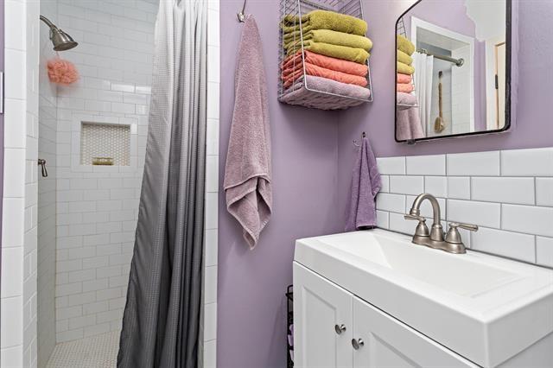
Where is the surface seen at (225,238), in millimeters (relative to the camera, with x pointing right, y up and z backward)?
(-241, -257, -1315)

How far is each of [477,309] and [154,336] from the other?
1.18 meters

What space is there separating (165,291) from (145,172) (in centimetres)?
54

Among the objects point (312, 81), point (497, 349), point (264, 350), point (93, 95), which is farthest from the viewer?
point (93, 95)

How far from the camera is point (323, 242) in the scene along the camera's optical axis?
1073 mm

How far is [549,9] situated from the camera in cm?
79

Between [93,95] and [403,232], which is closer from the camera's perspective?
[403,232]

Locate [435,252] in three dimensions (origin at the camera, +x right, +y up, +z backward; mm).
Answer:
(536, -231, -944)

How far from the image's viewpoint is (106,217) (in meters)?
2.12

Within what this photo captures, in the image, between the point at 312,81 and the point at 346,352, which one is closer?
the point at 346,352

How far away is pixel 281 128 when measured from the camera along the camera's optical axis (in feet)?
4.67

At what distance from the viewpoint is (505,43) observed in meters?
0.86

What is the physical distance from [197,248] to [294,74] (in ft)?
2.91

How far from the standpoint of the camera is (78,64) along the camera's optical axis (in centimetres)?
200

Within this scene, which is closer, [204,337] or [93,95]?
[204,337]

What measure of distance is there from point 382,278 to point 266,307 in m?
0.86

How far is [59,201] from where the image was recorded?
1965mm

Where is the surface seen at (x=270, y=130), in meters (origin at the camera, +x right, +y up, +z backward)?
(-0.03, 0.27, -1.39)

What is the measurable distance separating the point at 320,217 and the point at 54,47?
182cm

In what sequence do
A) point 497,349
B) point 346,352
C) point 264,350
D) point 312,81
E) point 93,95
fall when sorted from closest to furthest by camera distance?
point 497,349
point 346,352
point 312,81
point 264,350
point 93,95

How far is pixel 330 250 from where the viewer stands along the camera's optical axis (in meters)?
0.95

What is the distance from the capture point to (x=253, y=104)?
1.21 meters

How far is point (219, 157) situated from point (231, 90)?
0.32m
